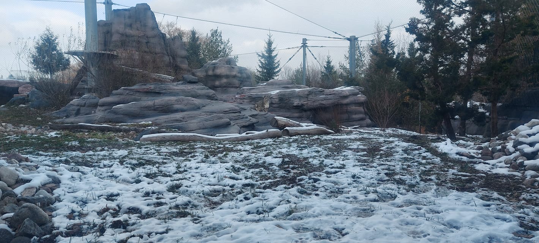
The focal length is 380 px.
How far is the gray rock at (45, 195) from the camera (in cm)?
385.5
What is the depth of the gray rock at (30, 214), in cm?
323.8
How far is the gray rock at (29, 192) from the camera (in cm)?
391.4
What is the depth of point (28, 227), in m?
3.04
